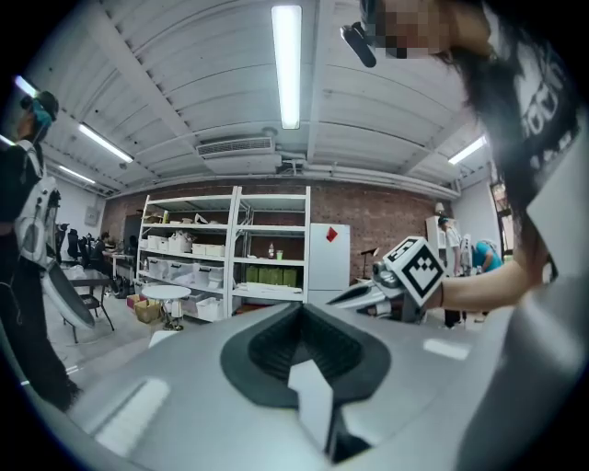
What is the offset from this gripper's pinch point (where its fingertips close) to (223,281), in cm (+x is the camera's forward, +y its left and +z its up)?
(157.9, 100.6, -57.9)

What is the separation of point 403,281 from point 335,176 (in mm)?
2534

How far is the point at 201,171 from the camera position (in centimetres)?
282.1

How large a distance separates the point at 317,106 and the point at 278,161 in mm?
1077

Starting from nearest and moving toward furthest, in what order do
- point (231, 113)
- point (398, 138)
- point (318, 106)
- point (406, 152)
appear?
point (318, 106) < point (231, 113) < point (398, 138) < point (406, 152)

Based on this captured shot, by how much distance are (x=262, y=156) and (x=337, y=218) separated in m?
1.68

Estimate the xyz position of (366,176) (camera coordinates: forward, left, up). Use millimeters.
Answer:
(2284, -1269, 1083)

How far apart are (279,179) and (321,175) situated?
2.715 feet

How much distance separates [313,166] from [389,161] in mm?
1643

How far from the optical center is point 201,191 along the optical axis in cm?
258.6

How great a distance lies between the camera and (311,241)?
179.5cm

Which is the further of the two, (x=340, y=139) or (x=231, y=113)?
(x=340, y=139)

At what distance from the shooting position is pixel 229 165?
2209 mm

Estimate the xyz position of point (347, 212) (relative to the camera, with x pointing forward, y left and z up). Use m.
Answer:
(2.510, -0.939, 0.417)

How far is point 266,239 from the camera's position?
2363 millimetres

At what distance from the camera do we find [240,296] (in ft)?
7.05

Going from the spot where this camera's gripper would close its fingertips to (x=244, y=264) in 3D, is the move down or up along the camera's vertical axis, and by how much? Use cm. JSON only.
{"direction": "down", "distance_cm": 44.2}

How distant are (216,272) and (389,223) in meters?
3.12

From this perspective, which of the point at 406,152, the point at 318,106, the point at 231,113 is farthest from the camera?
the point at 406,152

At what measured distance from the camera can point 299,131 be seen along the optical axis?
1.87 m

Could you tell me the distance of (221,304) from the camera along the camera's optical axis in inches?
66.82

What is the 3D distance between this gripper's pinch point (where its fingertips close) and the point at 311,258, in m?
1.68

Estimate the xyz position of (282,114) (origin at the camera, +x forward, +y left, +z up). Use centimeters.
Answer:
(120.9, 16.4, 129.4)

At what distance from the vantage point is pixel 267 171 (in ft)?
8.04

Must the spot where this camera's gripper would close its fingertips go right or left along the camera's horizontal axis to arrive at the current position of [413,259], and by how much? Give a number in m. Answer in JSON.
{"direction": "right", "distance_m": 0.142}

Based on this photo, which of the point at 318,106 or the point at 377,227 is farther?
the point at 377,227
